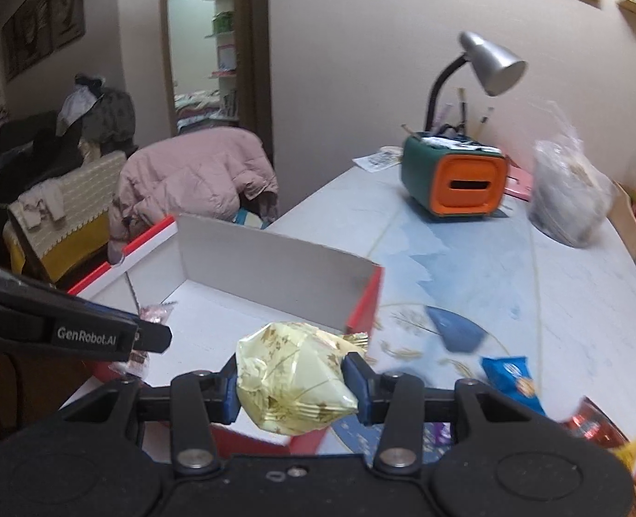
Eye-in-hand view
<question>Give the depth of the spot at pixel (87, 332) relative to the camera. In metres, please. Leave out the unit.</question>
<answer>0.102</answer>
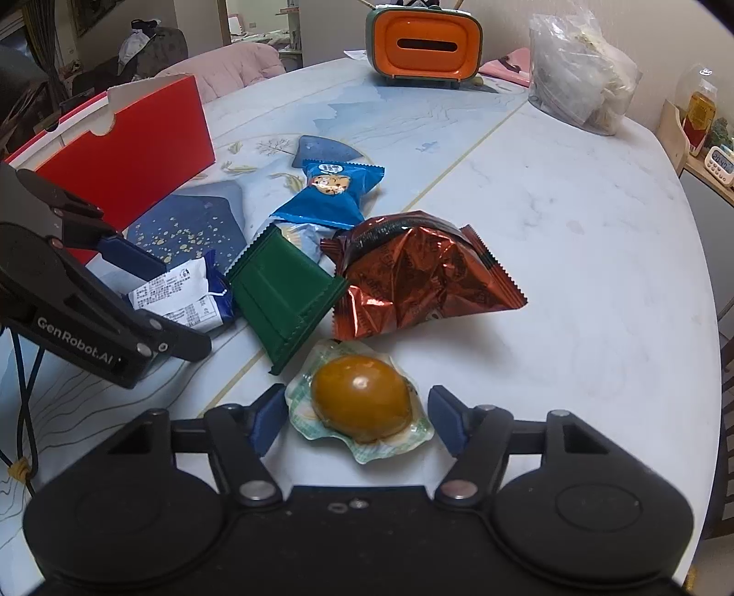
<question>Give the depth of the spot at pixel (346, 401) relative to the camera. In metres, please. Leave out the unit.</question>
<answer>0.137</answer>
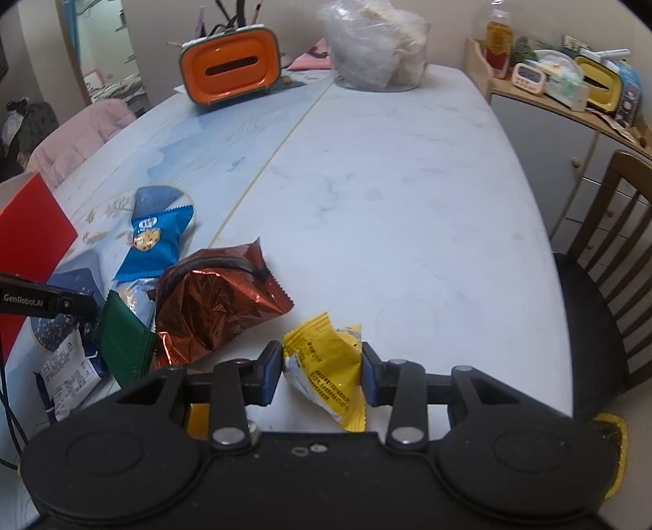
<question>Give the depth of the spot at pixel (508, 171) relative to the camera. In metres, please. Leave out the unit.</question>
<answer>0.299</answer>
